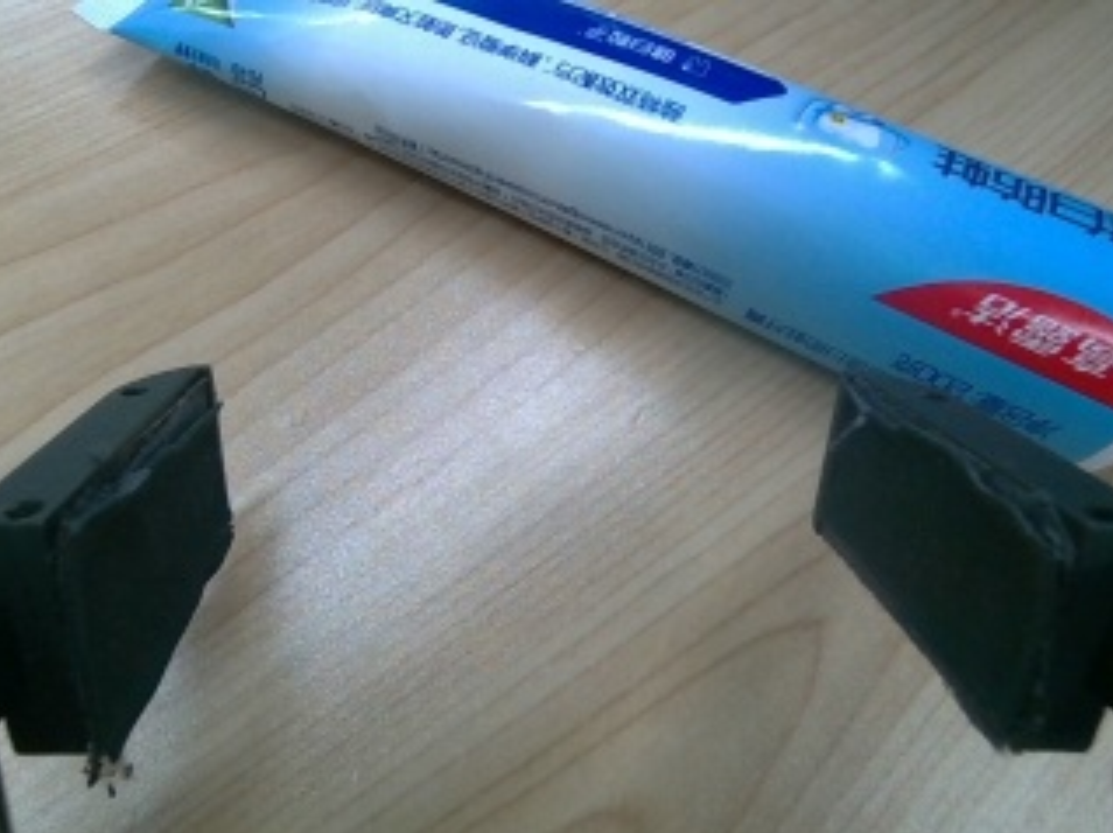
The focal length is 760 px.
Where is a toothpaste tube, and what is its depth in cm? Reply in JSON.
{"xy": [922, 267], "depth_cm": 10.8}
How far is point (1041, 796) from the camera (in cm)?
11.0
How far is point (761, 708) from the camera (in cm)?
11.2
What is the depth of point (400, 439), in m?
0.12
